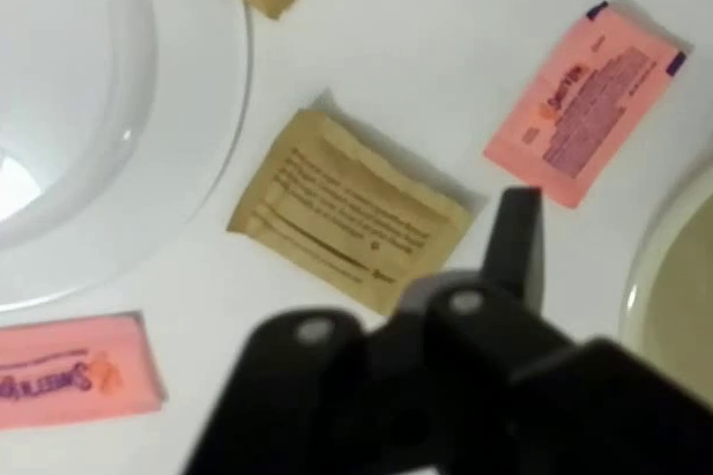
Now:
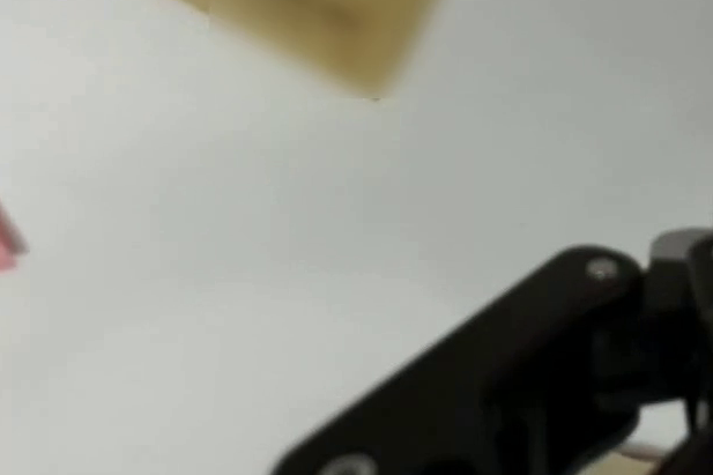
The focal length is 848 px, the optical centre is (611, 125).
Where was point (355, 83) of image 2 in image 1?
[387, 314]
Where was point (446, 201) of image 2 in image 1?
hidden
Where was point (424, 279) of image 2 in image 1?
hidden
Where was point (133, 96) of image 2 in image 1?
[251, 311]
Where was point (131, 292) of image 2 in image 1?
hidden
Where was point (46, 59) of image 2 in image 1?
[205, 287]
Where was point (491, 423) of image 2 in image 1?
on the gripper
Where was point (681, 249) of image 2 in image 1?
on the gripper
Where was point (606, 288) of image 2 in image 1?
on the gripper
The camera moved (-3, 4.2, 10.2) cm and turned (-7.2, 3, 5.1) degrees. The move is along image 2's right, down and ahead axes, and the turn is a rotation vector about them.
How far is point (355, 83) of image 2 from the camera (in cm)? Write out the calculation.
Match in image 1: (387, 314)
Lens distortion: small
Without the rotation = (387, 314) rotated by (7.2, -3, -5.1) degrees = (357, 228)
Shift in y = 228 - 83 = 145 px
Pixels from centre = 228 - 125 = 103 px
Depth = (focal length * move down - pixels from centre * move ahead) / shift = (848 * 4.2 - 103 * 10.2) / 145 = (3561.6 - 1050.6) / 145 = 2511 / 145 = 17.3 cm
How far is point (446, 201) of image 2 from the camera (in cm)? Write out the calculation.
Match in image 1: hidden, so can't triangulate
Depth: about 19.1 cm
